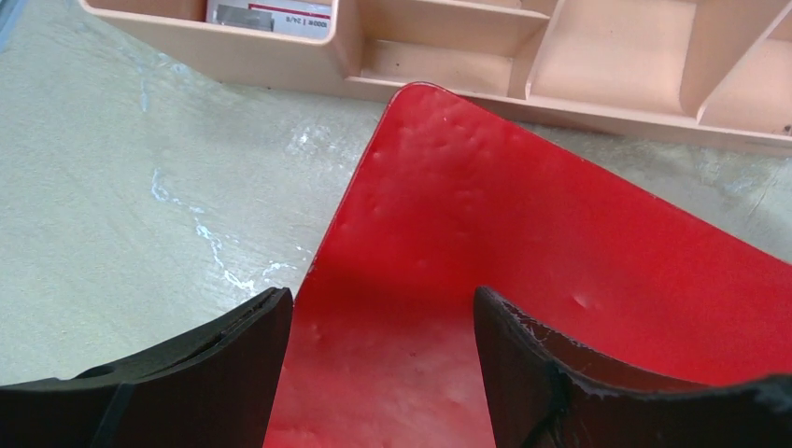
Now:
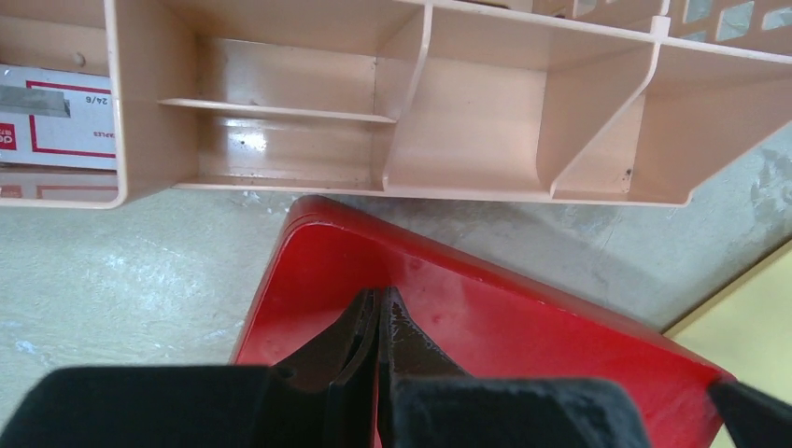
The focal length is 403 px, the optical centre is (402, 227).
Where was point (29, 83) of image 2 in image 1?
[251, 5]
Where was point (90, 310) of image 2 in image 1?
[253, 205]
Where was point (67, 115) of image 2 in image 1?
[271, 29]
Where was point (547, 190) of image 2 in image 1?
[693, 116]
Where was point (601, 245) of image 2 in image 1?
[750, 209]
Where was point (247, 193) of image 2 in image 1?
hidden
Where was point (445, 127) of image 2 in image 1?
[585, 54]
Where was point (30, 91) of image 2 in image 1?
[249, 12]
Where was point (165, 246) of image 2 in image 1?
[319, 156]
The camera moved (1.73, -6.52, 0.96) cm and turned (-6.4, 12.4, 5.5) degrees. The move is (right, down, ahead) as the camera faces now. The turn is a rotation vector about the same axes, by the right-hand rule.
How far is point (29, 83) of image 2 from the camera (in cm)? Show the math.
In image 1: (251, 5)
Lens distortion: small
With the camera's turn undone = (251, 5) rotated by (6.4, -12.4, -5.5) degrees = (95, -68)
Shift in y = -68 - 83 = -151 px
Pixels from centre = -68 - 227 = -295 px
Depth = (focal length * move down - pixels from centre * move ahead) / shift = (403 * (-6.52) - (-295) * 0.96) / (-151) = (-2627.56 - (-283.2)) / (-151) = -2344.36 / (-151) = 15.5 cm
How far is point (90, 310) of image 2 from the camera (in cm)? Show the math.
In image 1: (253, 205)
Lens distortion: small
With the camera's turn undone = (253, 205) rotated by (6.4, -12.4, -5.5) degrees = (137, 175)
Shift in y = 175 - 310 = -135 px
Pixels from centre = 175 - 227 = -52 px
Depth = (focal length * move down - pixels from centre * move ahead) / shift = (403 * (-6.52) - (-52) * 0.96) / (-135) = (-2627.56 - (-49.92)) / (-135) = -2577.64 / (-135) = 19.1 cm
